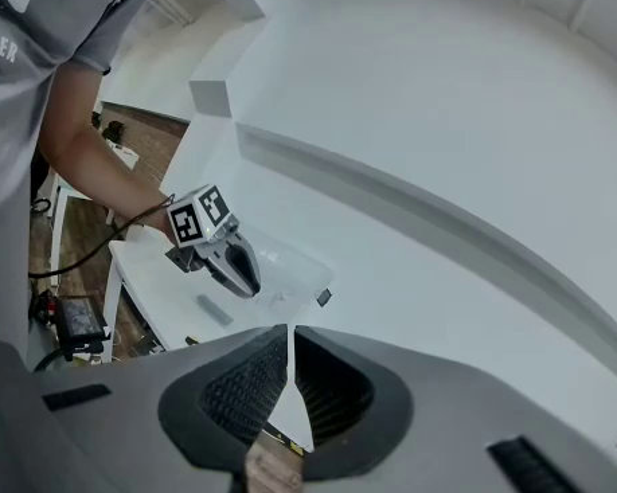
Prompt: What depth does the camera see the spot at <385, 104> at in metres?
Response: 0.687

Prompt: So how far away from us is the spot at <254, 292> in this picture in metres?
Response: 0.350

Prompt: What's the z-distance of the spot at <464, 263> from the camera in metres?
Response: 0.750

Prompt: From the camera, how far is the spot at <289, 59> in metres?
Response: 0.840

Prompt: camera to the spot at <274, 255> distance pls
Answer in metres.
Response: 0.966

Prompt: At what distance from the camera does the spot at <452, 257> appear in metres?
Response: 0.766

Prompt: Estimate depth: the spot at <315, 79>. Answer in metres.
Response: 0.787

